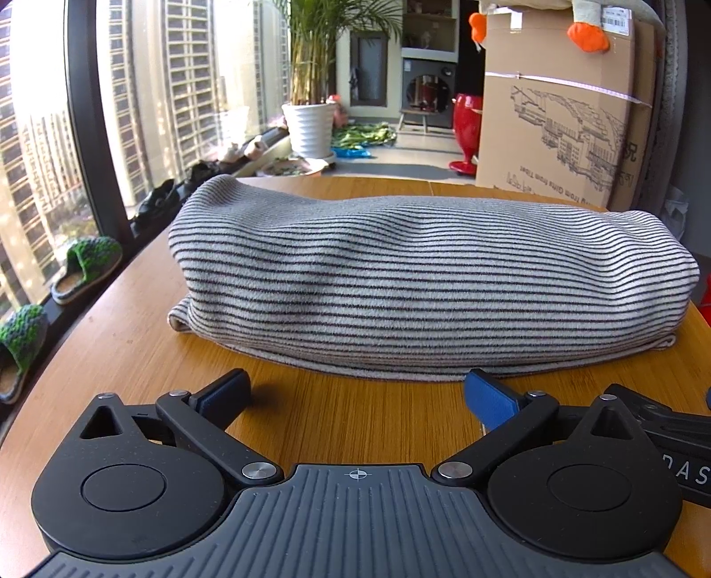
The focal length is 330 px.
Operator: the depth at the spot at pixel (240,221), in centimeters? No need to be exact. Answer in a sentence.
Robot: From where the picture was taken, the spot at pixel (240,221) is about 14 cm away.
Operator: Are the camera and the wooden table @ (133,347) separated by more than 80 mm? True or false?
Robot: true
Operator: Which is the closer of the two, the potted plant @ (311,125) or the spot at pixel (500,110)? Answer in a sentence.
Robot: Weighing the potted plant @ (311,125) against the spot at pixel (500,110) for camera distance, the nearer is the spot at pixel (500,110).
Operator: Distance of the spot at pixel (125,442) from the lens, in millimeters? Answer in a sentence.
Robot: The spot at pixel (125,442) is at a depth of 59 mm.
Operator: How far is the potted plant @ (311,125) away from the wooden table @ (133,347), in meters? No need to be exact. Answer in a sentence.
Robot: A string stretched from the potted plant @ (311,125) to the wooden table @ (133,347) would measure 1.86 m.
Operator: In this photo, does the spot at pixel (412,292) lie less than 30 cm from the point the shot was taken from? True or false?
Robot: true
